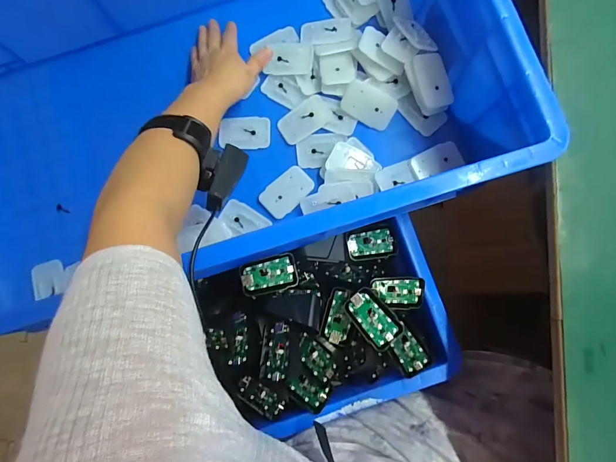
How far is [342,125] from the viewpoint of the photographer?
0.45 m

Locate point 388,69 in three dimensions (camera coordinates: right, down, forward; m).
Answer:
(0.105, -0.210, 0.437)

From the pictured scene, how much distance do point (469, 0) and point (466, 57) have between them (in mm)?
55

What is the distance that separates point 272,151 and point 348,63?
154mm

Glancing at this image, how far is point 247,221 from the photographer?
0.44m

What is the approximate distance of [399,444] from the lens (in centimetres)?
39.5

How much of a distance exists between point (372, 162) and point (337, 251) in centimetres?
12.5

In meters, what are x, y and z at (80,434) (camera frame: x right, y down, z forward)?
(-0.097, 0.087, 0.144)

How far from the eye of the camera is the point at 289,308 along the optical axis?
0.39m

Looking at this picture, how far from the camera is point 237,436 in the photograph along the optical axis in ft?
0.63

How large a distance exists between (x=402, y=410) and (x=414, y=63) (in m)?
0.44

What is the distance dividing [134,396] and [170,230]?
15.3cm

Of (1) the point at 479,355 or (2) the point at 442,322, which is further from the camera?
(1) the point at 479,355

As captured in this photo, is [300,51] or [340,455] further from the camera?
[300,51]

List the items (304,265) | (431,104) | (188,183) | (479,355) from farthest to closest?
1. (479,355)
2. (304,265)
3. (431,104)
4. (188,183)

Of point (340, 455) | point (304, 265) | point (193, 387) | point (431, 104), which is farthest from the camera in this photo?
point (304, 265)

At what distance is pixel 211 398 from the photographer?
0.648ft

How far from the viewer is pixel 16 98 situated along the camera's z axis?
0.47 m

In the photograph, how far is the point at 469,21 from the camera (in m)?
0.36

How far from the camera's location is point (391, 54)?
1.386ft

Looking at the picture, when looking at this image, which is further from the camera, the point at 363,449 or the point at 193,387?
the point at 363,449

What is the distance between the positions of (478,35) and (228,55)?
11.07 inches

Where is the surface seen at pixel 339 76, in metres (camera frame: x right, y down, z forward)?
(0.041, -0.203, 0.442)
